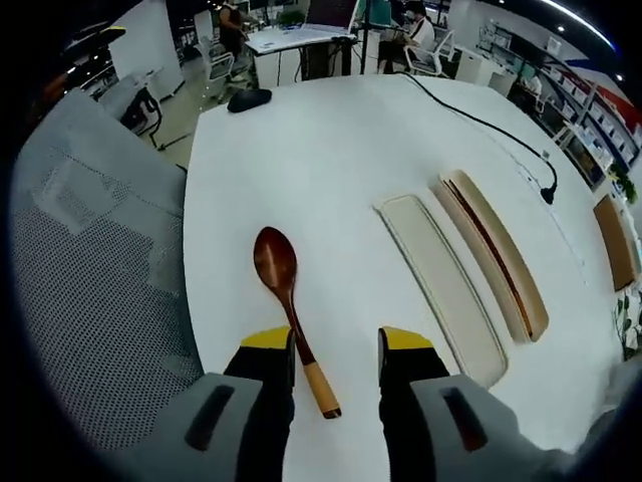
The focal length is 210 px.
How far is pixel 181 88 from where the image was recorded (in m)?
2.951

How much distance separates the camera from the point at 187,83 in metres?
3.077

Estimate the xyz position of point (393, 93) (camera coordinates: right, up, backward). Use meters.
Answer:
(0.148, 0.331, -0.406)

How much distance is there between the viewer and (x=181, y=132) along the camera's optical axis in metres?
1.770

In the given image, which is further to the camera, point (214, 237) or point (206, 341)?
point (214, 237)

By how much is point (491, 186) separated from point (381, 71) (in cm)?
222.8

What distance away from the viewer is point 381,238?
21.4 cm

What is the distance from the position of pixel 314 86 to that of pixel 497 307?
548mm

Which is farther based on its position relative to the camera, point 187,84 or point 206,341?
point 187,84

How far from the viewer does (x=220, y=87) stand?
2.141 metres

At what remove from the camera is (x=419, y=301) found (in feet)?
0.590

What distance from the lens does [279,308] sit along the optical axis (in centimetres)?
17.8

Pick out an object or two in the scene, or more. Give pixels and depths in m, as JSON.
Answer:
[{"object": "counter", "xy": [331, 152], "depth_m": 0.283}, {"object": "matching pale lid", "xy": [442, 287], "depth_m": 0.184}, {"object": "wooden spoon", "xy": [290, 306], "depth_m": 0.174}]

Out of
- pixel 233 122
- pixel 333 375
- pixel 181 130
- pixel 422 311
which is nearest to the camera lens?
pixel 333 375

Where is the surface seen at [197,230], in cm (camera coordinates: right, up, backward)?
(-16.3, 0.5, -22.1)

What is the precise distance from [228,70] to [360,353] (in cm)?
288.9

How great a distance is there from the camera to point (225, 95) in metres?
2.155

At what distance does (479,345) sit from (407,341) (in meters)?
0.144
